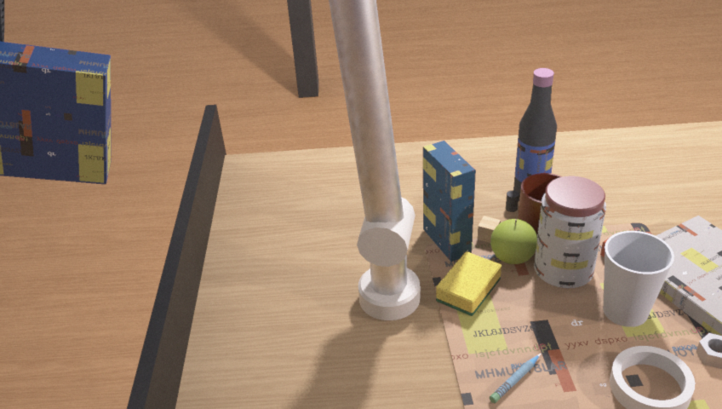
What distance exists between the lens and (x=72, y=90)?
956mm

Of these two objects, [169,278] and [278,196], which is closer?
[169,278]

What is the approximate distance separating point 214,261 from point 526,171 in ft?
1.73

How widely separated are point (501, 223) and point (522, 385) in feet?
0.87

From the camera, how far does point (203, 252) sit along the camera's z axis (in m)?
1.16

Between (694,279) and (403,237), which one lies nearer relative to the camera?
(403,237)

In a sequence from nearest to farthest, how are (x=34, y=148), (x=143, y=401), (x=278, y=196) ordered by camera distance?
(x=143, y=401) → (x=34, y=148) → (x=278, y=196)

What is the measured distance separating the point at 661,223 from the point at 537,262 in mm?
251

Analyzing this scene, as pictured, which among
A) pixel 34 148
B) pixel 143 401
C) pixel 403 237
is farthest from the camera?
pixel 34 148

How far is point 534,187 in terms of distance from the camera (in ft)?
3.84

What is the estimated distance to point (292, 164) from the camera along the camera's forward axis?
136.8 cm

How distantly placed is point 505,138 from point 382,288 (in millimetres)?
515

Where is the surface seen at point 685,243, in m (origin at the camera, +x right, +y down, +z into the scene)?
(0.487, 0.058, 1.090)

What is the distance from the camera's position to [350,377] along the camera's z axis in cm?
96.0

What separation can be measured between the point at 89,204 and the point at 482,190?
5.357 feet

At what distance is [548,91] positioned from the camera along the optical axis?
3.682 feet

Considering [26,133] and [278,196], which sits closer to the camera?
[26,133]

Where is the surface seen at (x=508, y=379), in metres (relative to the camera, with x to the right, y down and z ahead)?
(0.188, 0.223, 0.927)

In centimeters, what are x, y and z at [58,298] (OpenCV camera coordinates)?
(-87.1, 27.1, 209.4)

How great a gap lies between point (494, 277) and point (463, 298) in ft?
0.22

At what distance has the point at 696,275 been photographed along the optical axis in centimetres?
103.4

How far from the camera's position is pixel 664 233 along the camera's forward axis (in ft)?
3.65

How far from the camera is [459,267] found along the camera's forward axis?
1071mm
